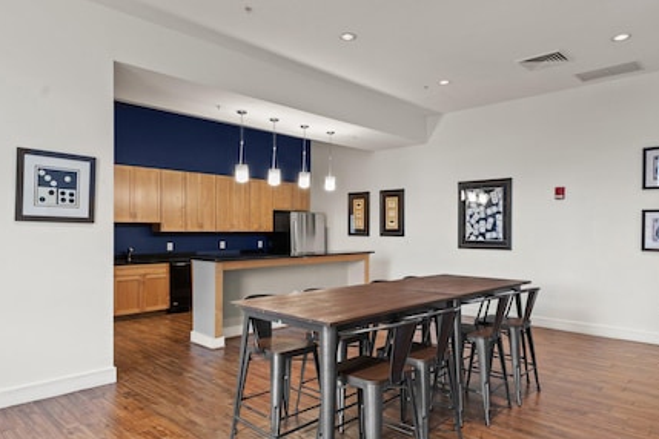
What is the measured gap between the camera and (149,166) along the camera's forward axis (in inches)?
269

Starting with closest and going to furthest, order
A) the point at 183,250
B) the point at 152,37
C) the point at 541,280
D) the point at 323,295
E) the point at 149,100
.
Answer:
the point at 323,295
the point at 152,37
the point at 149,100
the point at 541,280
the point at 183,250

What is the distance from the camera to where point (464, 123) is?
6921 mm

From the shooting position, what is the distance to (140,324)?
20.2ft

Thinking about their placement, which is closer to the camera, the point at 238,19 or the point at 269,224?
the point at 238,19

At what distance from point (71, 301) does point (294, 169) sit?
5.64 meters

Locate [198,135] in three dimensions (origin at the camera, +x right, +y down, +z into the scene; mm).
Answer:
(-2124, -1361, 7452)

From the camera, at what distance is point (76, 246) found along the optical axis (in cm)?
364

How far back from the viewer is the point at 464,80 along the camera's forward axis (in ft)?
18.1

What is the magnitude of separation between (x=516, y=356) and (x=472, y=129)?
4.09m

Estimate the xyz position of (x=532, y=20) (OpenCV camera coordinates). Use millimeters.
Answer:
(1715, -1683, 3899)

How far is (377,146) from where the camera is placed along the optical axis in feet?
24.8

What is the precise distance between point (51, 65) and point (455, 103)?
4988 millimetres

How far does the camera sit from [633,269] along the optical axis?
214 inches

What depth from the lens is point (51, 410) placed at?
3.24 m

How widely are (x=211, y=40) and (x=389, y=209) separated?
14.7ft

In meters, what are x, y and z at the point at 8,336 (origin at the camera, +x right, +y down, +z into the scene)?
(-2.31, 0.85, 3.30)

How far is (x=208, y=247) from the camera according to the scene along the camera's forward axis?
7.89 meters

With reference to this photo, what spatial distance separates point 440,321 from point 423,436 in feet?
2.15

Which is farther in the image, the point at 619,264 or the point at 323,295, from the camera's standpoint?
the point at 619,264

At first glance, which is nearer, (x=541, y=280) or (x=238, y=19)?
(x=238, y=19)

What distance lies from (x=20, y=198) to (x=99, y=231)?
2.03 ft

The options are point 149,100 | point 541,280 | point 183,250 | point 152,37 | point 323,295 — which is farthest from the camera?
point 183,250
